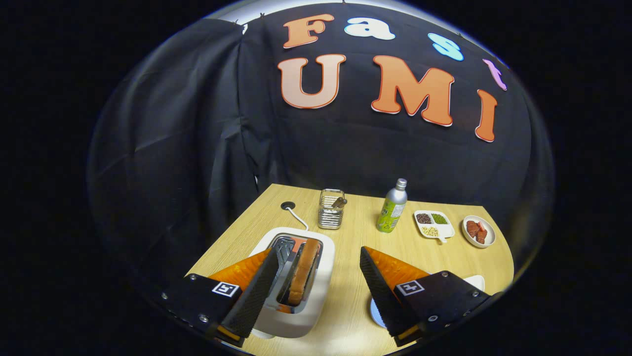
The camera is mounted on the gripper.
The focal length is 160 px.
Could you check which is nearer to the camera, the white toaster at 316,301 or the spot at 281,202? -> the white toaster at 316,301
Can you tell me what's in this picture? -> A fisheye view shows a two-jawed gripper over a light table with a white toaster-like appliance, a wire holder, a green and silver bottle and dishes of food, in front of a black curtain with colourful letters.
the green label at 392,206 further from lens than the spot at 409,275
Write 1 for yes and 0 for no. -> 1
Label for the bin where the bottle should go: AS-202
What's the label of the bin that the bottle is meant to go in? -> The bottle should go in the bin labelled AS-202.
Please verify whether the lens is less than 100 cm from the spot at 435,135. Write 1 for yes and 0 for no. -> 1
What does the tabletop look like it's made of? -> It looks like light-coloured wood or a wood-effect board.
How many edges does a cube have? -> Twelve edges
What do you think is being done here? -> Probably making toast or preparing food
